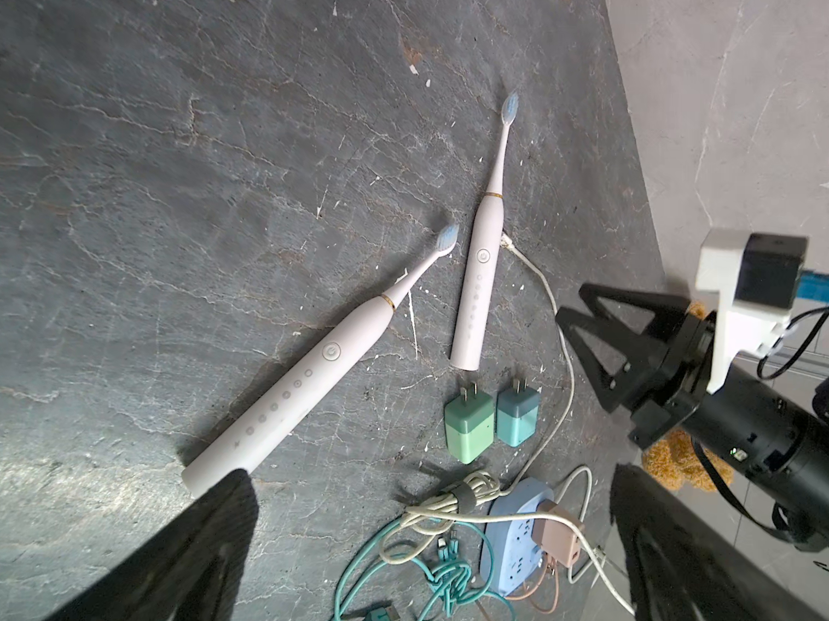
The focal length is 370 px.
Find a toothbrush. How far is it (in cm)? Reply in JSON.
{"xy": [253, 437], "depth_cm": 18.8}
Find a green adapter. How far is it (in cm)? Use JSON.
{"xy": [471, 410], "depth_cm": 31.2}
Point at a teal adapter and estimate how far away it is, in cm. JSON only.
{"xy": [519, 400], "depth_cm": 36.4}
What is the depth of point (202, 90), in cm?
17.0
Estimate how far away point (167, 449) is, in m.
0.18
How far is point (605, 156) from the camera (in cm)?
45.8
